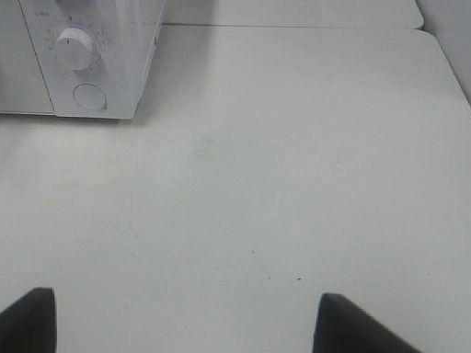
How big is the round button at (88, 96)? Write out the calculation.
Actual size ≈ 3.5 cm
Endpoints: (74, 96), (105, 96)
Size in the image = 105 - 74 = 31 px
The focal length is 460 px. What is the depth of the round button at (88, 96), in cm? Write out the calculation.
Depth = focal length × actual size / size in the image = 460 × 3.5 / 31 = 51.9 cm
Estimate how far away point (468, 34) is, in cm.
57.1
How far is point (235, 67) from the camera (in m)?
0.614
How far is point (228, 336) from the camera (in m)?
0.371
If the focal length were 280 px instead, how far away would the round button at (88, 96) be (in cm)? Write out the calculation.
Depth = focal length × actual size / size in the image = 280 × 3.5 / 31 = 31.6 cm
